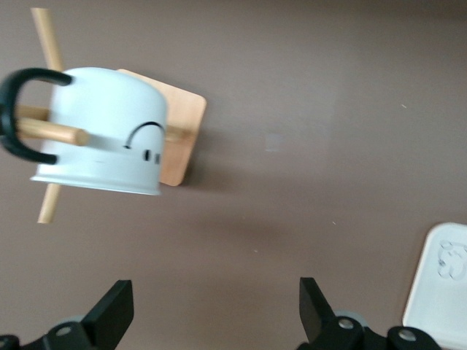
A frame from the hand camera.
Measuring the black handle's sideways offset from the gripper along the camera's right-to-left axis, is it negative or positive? Positive
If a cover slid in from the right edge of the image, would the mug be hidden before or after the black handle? Before
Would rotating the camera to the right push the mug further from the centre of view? Yes
